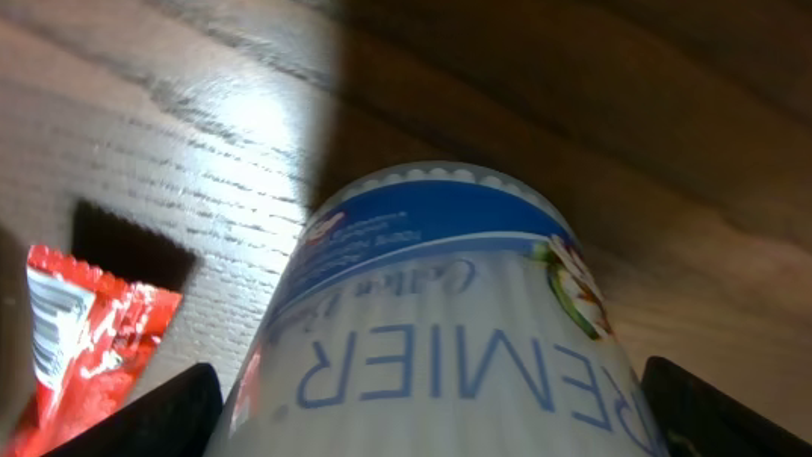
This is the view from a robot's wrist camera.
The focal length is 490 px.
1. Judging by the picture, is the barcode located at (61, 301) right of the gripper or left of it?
Left.
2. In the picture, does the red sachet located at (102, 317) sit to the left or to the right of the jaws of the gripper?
Left.
